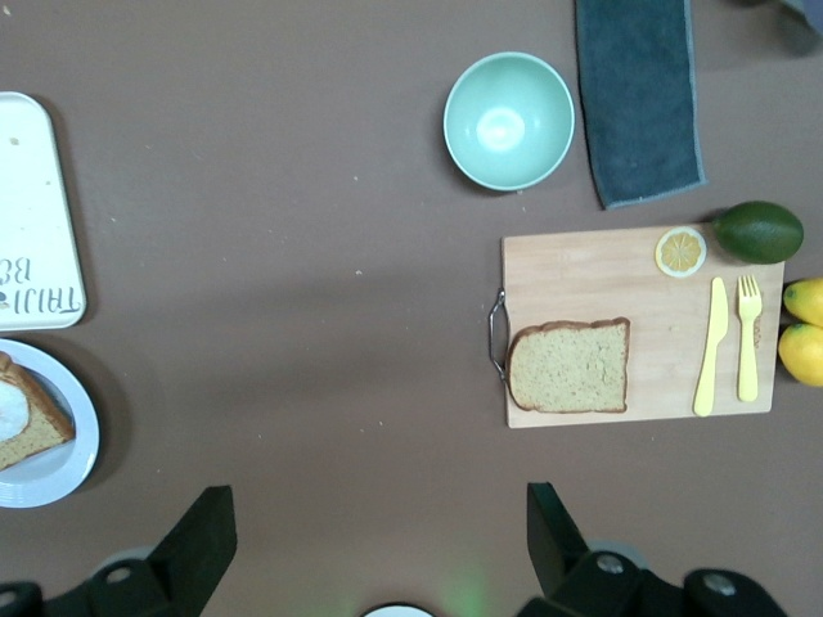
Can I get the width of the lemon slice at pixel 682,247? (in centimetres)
5.8 cm
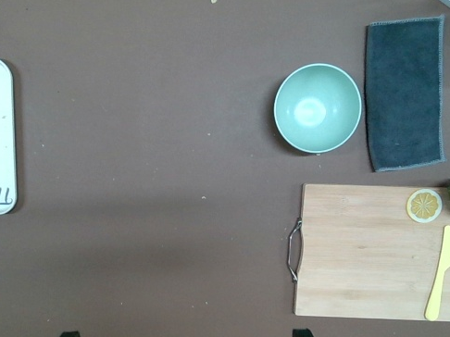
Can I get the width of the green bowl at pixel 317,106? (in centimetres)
13.1 cm
